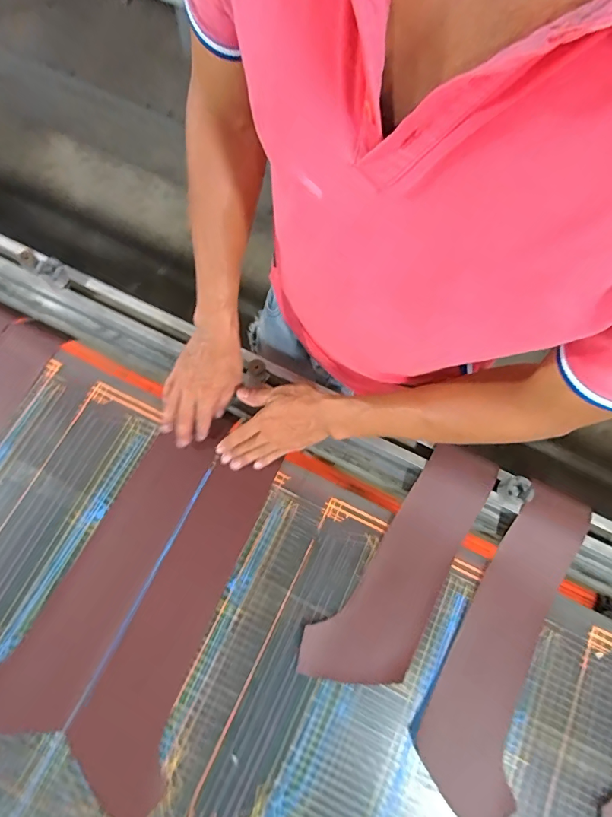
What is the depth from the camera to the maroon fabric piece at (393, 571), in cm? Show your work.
Edges: (450, 446), (340, 682)
Actual size across the view ≈ 35.3 cm
Apparent size = √((450 - 340)² + (682 - 446)²) = 260 px
Focal length ≈ 440 px
Depth = focal length × actual size / apparent size = 440 × 35.3 / 260 = 59.7 cm
